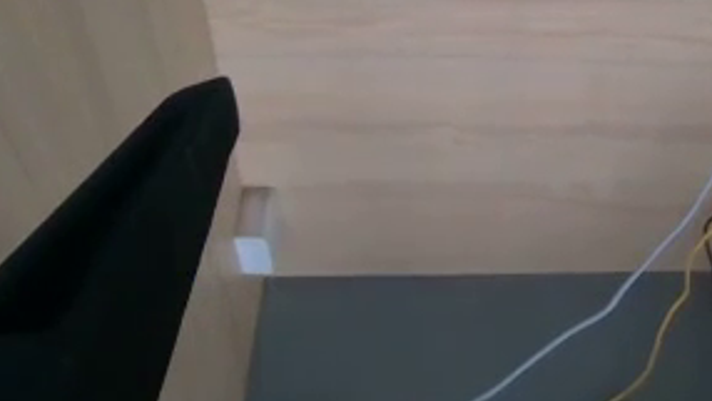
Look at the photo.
The distance from the camera to the surface at (349, 212) comes out to 1.20m.
Going straight from the surface at (349, 212) to the surface at (646, 88) covers 0.45m.
Of the two, the surface at (646, 88) and the surface at (250, 285), the one nearest the camera is the surface at (646, 88).
Depth comparison of the surface at (476, 36) and the surface at (708, 315): the farther is the surface at (708, 315).
The camera depth at the surface at (329, 354) is 1.27m.
From where the picture was taken, the surface at (665, 88) is about 1.00m away.
The distance separating the surface at (665, 88) and the surface at (708, 315) is roughly 0.44m.
The distance from the surface at (250, 285) to the surface at (476, 36) is 0.51m.
